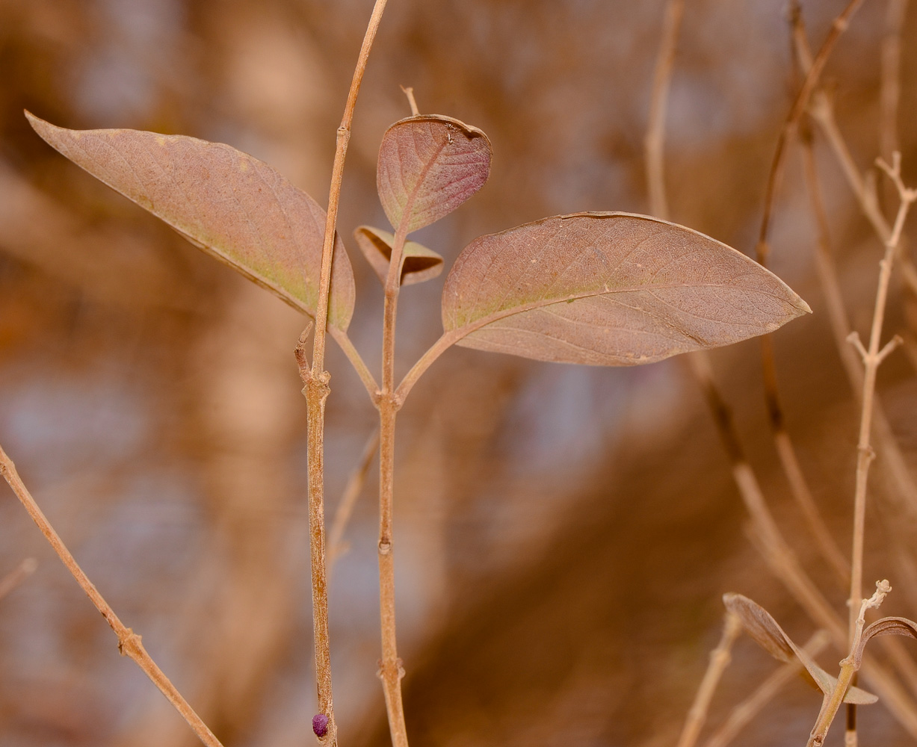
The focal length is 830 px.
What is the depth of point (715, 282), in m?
0.093
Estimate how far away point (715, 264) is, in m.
0.092
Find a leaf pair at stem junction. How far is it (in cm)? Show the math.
Location: (489, 278)
Opposite edges: (32, 124), (808, 311)
Span in pixels = √((808 - 32)² + (311 - 124)²) = 798 px
Actual span ≈ 9.4 cm
Depth = focal length × actual span / span in pixels = 830 × 9.4 / 798 = 9.8 cm
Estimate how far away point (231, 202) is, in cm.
9.8
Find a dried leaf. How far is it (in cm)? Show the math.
Location: (608, 293)
Opposite edges: (443, 290), (803, 301)
Span in pixels = √((803 - 443)² + (301 - 290)²) = 360 px
Actual span ≈ 4.3 cm
Depth = focal length × actual span / span in pixels = 830 × 4.3 / 360 = 9.9 cm
